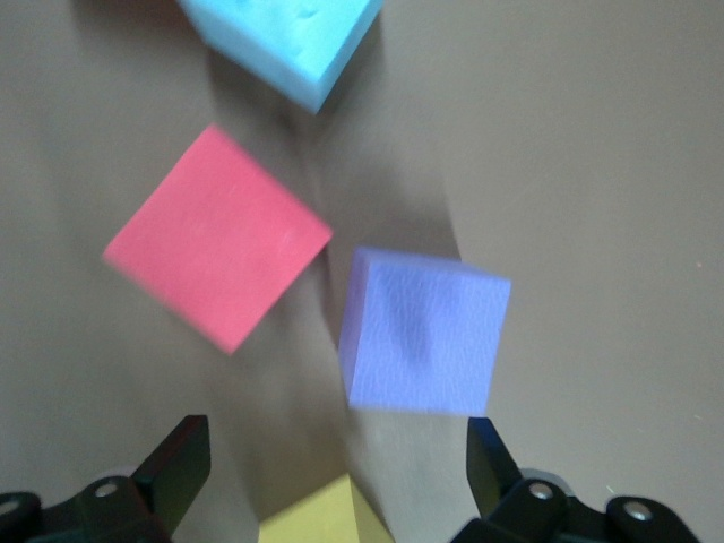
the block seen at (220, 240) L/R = left
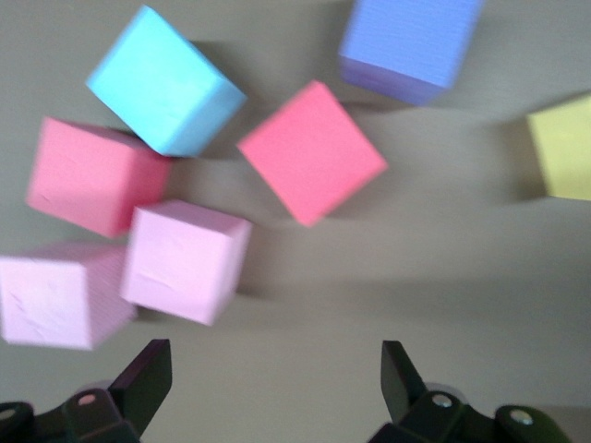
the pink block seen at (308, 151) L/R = right
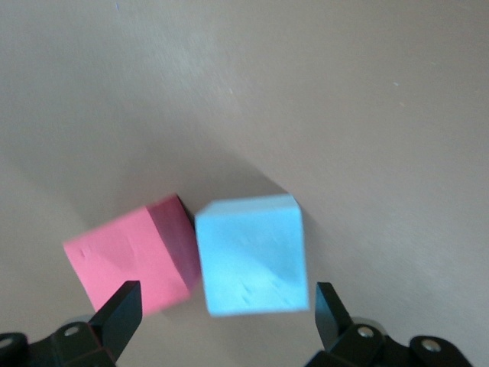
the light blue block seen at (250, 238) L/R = right
